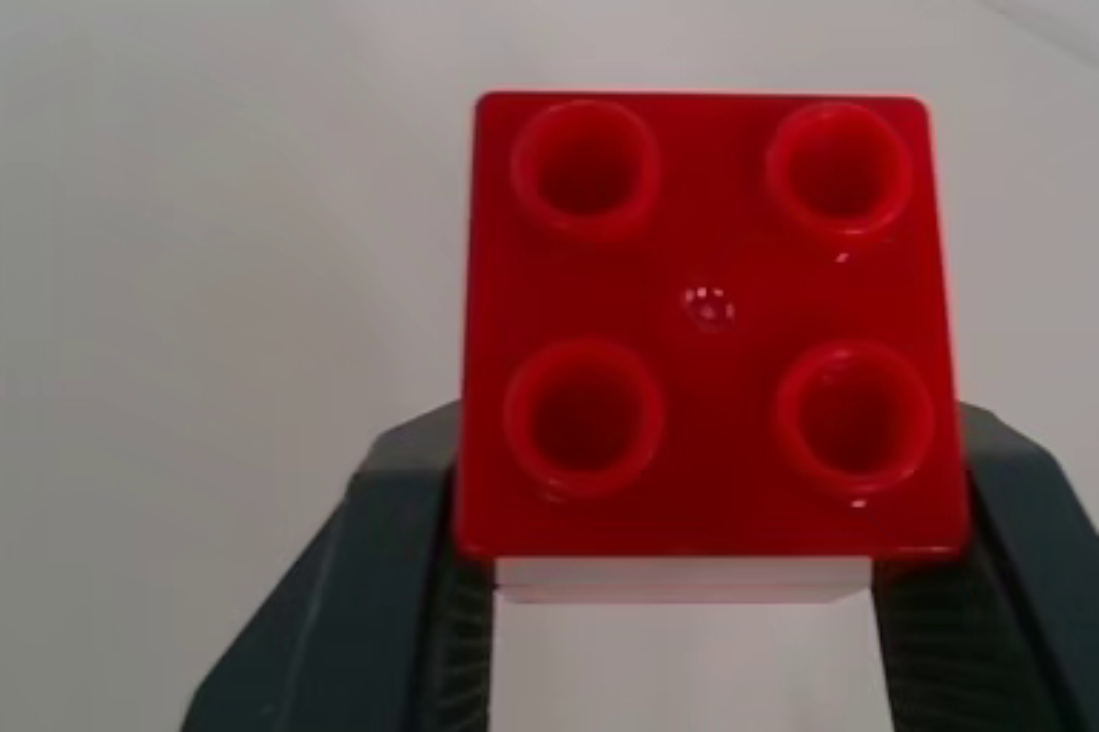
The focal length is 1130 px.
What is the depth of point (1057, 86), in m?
0.214
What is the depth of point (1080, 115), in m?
0.211
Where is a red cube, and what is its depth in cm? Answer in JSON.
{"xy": [707, 326], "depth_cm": 7.3}
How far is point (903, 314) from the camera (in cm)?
7.4
